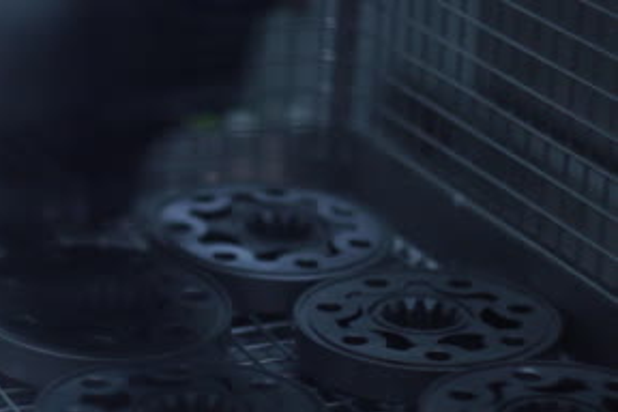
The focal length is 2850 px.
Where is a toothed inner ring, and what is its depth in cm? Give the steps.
Location: (194, 408)
Endpoints: (146, 408), (241, 408)
Size in the image = 241 - 146 = 95 px
Actual size ≈ 3.5 cm
Distance from the camera = focal length × actual size / size in the image = 2850 × 3.5 / 95 = 105.0 cm
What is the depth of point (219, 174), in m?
1.32
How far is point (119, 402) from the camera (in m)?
1.05
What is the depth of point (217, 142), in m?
1.32
